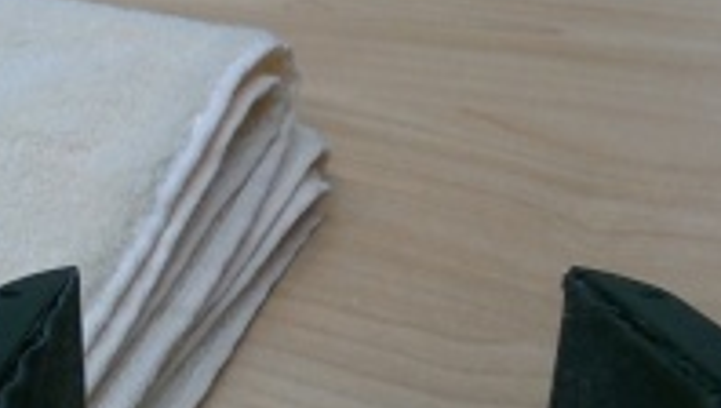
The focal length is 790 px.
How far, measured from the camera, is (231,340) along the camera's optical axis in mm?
207

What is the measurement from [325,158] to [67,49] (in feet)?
0.277

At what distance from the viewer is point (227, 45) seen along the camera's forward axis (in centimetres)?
21.9

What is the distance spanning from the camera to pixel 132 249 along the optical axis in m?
0.184

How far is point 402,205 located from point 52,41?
0.117 metres

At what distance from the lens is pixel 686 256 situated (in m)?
0.232

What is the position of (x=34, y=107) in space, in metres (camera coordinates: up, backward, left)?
(0.027, -0.211, 0.090)

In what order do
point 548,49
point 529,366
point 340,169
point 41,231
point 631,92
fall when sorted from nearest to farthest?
point 41,231
point 529,366
point 340,169
point 631,92
point 548,49

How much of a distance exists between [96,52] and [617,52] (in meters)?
0.186

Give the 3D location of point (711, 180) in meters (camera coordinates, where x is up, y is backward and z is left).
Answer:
(0.006, -0.255, -0.104)

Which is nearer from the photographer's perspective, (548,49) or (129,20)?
(129,20)

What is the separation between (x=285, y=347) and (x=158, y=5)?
198 millimetres

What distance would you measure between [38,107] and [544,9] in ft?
0.668

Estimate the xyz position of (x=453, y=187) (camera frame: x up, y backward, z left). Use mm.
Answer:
(5, -255, -28)

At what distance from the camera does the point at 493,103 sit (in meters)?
0.286

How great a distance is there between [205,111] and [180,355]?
0.205 feet

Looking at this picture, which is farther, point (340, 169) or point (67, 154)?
point (340, 169)

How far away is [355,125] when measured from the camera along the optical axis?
27.9 centimetres

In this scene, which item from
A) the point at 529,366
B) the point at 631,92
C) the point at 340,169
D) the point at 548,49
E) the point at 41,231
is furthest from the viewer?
the point at 548,49

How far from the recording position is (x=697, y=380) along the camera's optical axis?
76 millimetres

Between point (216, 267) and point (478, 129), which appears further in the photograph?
point (478, 129)

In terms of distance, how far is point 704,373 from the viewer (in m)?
0.076

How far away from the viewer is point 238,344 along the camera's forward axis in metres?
0.210
